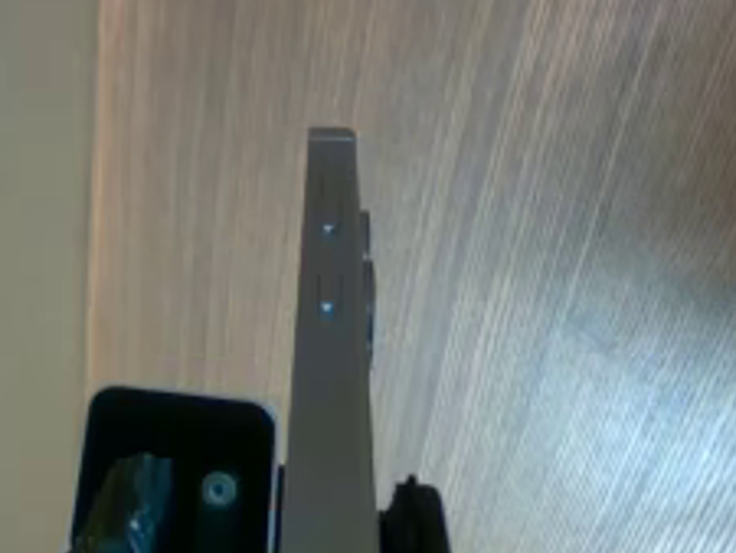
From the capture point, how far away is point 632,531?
38.5cm

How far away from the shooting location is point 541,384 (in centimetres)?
39.5

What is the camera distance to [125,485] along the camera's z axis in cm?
13.1

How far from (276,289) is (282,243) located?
0.98 inches

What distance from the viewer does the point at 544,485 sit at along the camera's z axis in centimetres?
40.8

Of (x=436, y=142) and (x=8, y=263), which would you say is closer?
(x=436, y=142)

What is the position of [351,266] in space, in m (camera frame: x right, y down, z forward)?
(-0.002, -0.001, 0.132)

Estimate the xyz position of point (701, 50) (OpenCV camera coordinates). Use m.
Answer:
(0.096, -0.065, 0.317)

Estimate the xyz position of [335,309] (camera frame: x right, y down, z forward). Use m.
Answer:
(-0.004, 0.004, 0.124)

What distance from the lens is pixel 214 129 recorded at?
0.487 m

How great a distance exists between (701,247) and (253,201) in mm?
216

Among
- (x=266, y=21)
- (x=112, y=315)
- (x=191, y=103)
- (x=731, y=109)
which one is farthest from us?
(x=112, y=315)

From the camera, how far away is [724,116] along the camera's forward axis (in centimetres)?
31.8

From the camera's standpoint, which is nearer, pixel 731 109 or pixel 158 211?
pixel 731 109

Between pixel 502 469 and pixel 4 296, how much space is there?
300mm

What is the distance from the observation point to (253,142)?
0.471 metres

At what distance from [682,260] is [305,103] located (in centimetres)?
17.2

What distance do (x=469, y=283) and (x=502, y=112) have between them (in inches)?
2.66

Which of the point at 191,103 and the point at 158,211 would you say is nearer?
the point at 191,103

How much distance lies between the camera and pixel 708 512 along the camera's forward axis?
0.360 meters

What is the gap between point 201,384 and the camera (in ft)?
1.839

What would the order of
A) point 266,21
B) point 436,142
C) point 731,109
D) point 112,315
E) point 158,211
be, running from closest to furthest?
point 731,109, point 436,142, point 266,21, point 158,211, point 112,315

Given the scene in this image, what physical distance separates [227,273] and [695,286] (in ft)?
0.801
